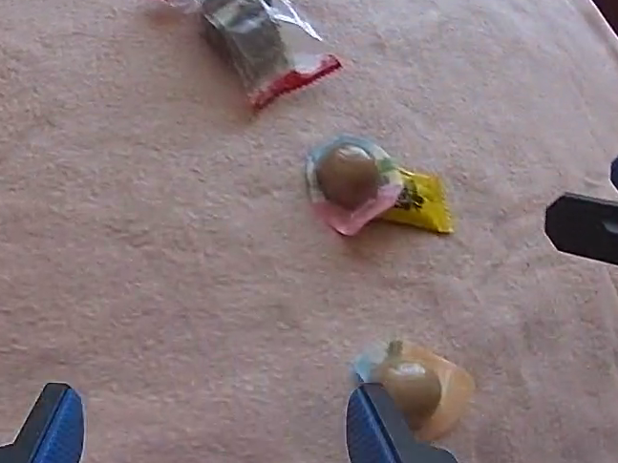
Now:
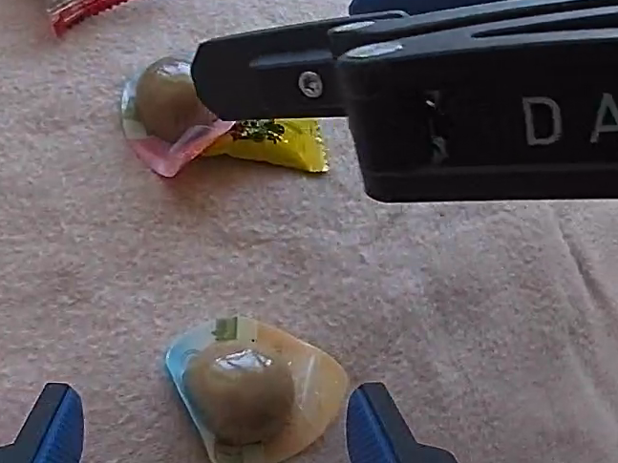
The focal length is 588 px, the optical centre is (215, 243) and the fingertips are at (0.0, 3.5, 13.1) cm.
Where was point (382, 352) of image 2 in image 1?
[489, 366]
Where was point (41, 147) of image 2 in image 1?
[254, 207]
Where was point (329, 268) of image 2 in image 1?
[454, 304]
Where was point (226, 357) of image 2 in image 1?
[396, 367]
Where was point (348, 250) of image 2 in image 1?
[465, 291]
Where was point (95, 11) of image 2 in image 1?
[278, 95]
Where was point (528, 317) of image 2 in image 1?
[585, 343]
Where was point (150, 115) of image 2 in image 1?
[333, 186]
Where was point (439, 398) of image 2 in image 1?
[526, 400]
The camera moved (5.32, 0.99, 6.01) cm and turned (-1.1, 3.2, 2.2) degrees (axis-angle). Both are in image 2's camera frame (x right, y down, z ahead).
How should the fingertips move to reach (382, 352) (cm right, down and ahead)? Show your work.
Same point in image 1: (489, 366)
Lens distortion: too large to triangulate
Depth by eye ≈ 16.7 cm
Right of the camera ≈ 4.9 cm
Down from the camera ≈ 3.2 cm
Offset = (right, down, depth) − fingertips = (4.9, 3.2, 16.7) − (0.0, 3.5, 13.1) = (4.9, -0.3, 3.6) cm
Would closing now pinch that exact spot? no
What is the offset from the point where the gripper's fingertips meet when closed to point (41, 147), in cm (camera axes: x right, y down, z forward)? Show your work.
Same point in image 1: (254, 207)
Lens distortion: small
Without the rotation = (254, 207) rotated by (1.1, -3.2, -2.2) degrees = (220, 195)
Shift in x = 220 − 41 = 179 px
Pixels from centre = 220 − 215 = 5 px
Depth = (focal length × move right − pixels from centre × move ahead) ÷ shift = (588 × 5.32 − 5 × 6.01) ÷ 179 = (3128.16 − 30.05) ÷ 179 = 3098.11 ÷ 179 = 17.3 cm
Right of the camera ≈ -5.3 cm
Down from the camera ≈ -3.0 cm
Offset = (right, down, depth) − fingertips = (-5.3, -3.0, 17.3) − (0.0, 3.5, 13.1) = (-5.3, -6.5, 4.2) cm
Would closing now pinch that exact spot? no
